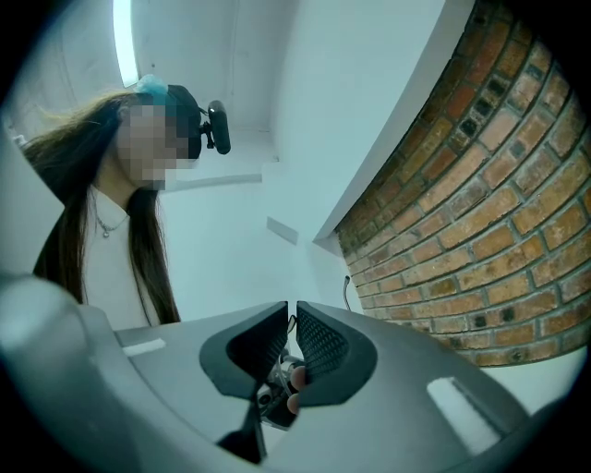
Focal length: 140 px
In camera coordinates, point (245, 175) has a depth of one thousand one hundred fourteen millimetres.
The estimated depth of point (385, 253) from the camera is four hundred ninety-four millimetres.
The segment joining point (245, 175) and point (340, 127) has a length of nine hundred thirty-four millimetres.
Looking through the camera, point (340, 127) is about four hundred eight millimetres away.
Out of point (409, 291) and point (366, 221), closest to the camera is point (409, 291).
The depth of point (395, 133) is two hundred eighty-seven millimetres.
